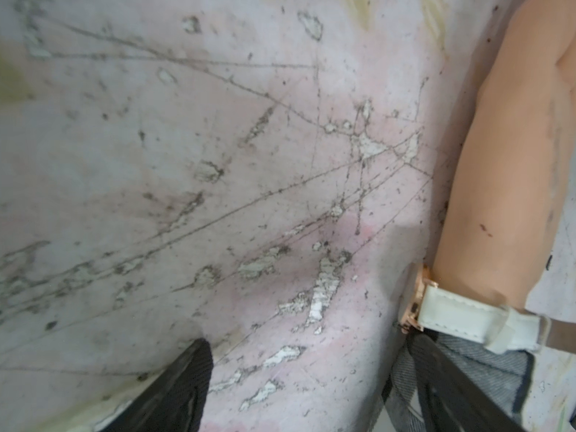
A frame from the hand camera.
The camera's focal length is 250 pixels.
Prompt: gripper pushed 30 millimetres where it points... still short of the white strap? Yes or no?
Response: no

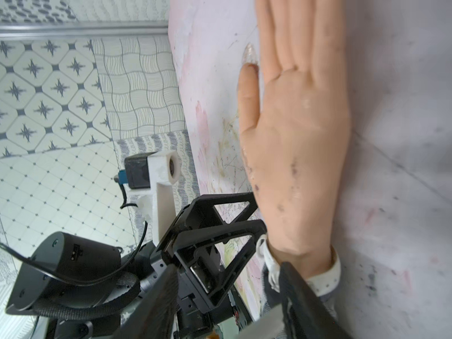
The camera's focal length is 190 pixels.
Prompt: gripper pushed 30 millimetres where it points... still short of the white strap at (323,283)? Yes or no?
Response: no

